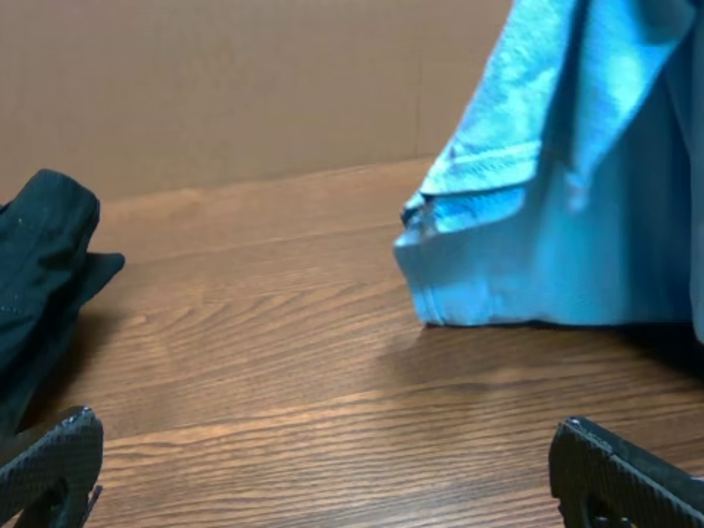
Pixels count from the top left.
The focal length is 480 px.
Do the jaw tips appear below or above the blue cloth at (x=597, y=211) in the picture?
below
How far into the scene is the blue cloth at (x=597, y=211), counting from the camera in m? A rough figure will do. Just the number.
0.28
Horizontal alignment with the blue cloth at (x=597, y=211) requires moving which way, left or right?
right
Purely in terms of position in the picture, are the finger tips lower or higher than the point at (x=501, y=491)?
higher
